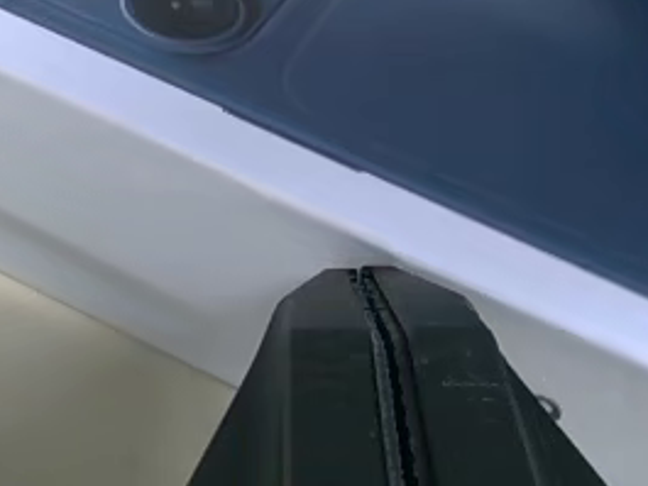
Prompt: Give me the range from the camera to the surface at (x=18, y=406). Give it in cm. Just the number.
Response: 12.0

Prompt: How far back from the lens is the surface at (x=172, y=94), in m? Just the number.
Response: 0.102

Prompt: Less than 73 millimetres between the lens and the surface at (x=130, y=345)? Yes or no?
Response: no

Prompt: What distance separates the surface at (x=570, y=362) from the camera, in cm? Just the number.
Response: 9.3

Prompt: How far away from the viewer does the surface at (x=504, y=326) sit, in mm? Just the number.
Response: 93

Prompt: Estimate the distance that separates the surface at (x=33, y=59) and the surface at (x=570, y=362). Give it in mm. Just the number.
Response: 63

